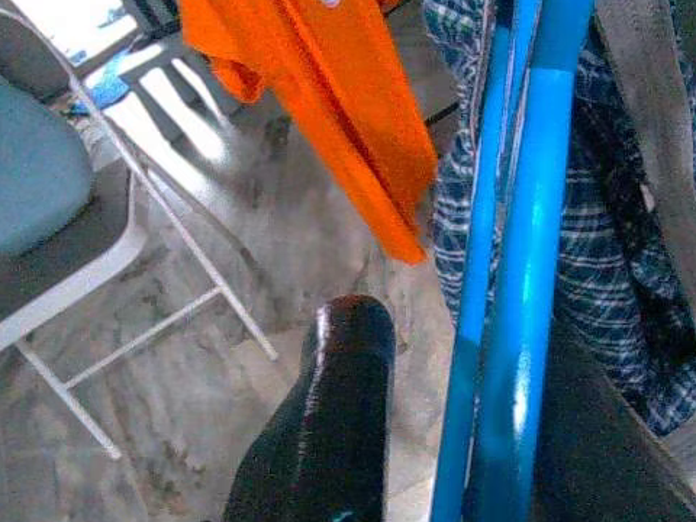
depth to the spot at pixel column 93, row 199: 113 centimetres
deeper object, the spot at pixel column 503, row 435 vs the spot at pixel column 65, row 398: the spot at pixel column 65, row 398
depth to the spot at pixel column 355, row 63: 96 centimetres
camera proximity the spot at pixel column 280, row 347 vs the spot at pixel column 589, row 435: the spot at pixel column 589, row 435
